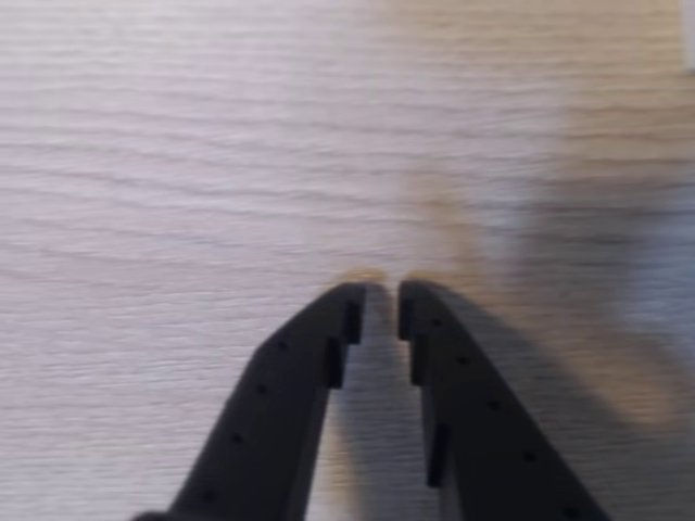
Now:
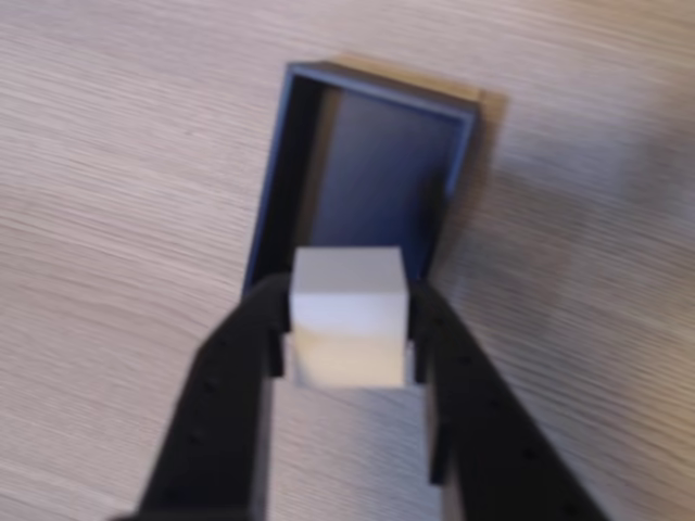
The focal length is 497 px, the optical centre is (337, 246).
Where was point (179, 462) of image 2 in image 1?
on the gripper
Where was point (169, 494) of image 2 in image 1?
on the gripper
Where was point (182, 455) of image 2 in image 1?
on the gripper
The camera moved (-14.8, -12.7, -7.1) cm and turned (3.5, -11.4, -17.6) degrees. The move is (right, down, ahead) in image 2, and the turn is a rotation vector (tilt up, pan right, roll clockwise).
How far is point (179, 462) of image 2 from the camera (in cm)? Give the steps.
Match in image 1: it moves with the camera, so can't triangulate
Estimated depth ~ 6.8 cm
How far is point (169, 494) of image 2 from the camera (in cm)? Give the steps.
Match in image 1: it moves with the camera, so can't triangulate
Estimated depth ~ 6.2 cm
